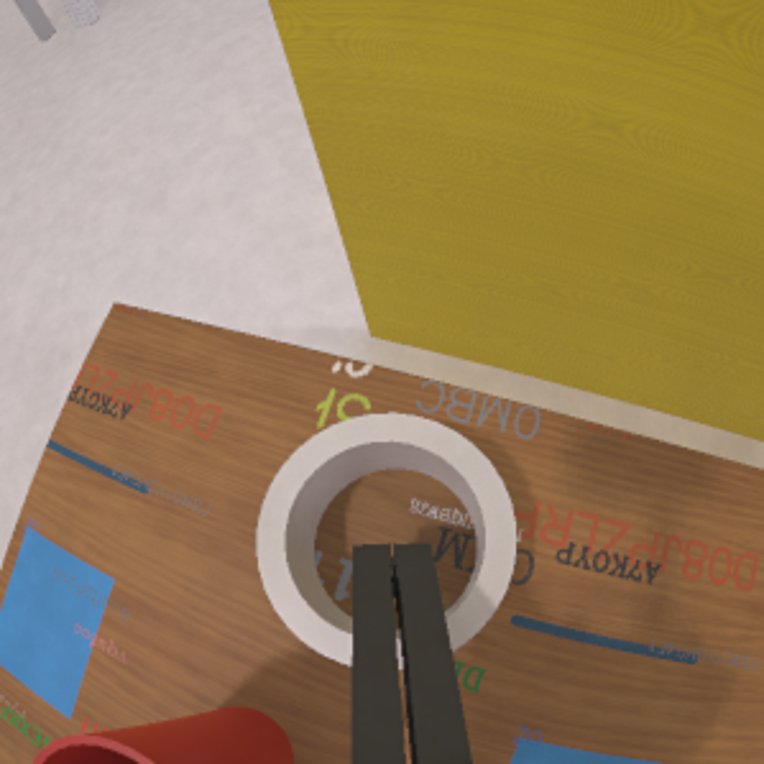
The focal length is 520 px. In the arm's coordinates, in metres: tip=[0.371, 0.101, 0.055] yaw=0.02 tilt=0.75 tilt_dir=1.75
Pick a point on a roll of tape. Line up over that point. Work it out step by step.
Roll of tape: at (348, 463)
Going straight down, the gripper lands at: (402, 566)
Gap right in the image ≈ -0.019 m
Gap up in the image ≈ 0.043 m
Image right, in the arm's axes = (cos(yaw), sin(yaw)) = (cos(0.02), sin(0.02)) = (1.000, 0.020)
Image up, in the arm's axes = (-sin(yaw), cos(yaw)) = (-0.020, 1.000)
Move = gap right · image right + gap up · image up = -0.019 · (1.000, 0.020) + 0.043 · (-0.020, 1.000) = (-0.020, 0.043) m
Target = tip + move = (0.371, 0.101) + (-0.020, 0.043) = (0.351, 0.144) m
Distance to move = √((-0.020)² + 0.043²) = 0.047 m
Lined up before the move (within 0.02 m)? 0.047 ≥ 0.02, so no
